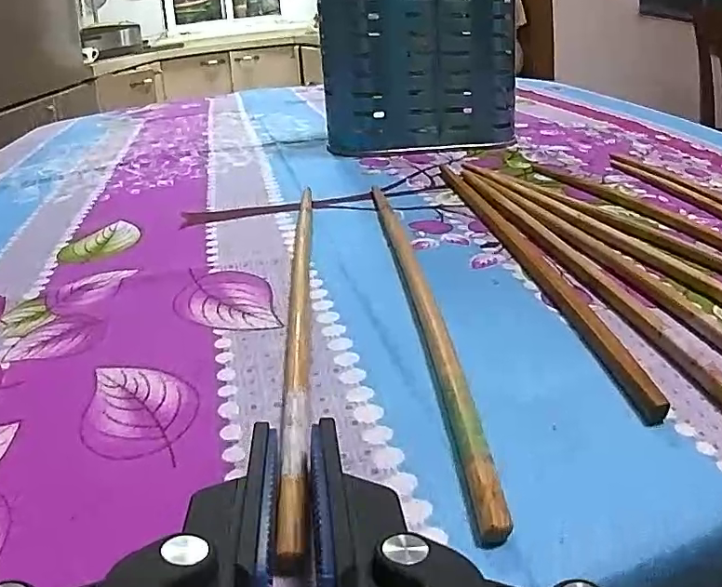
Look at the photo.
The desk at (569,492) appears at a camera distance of 11.9 cm.
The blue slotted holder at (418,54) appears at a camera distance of 36.1 cm.
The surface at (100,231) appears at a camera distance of 28.0 cm.
